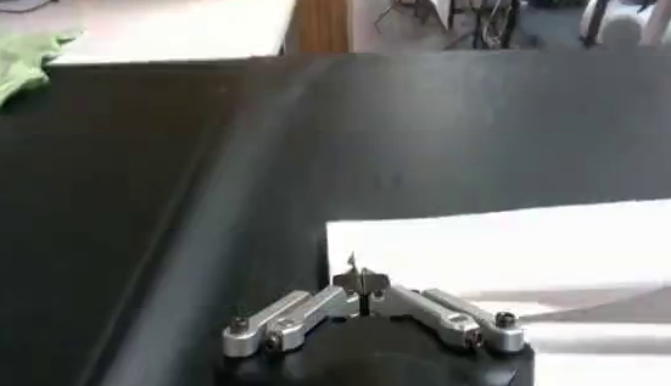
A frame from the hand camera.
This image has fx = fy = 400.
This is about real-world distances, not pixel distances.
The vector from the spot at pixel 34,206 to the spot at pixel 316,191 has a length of 252 millimeters.
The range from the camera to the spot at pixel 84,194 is 368 millimeters.
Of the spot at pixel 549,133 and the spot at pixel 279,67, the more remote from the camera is the spot at pixel 279,67.
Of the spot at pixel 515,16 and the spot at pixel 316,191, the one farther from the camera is the spot at pixel 515,16.
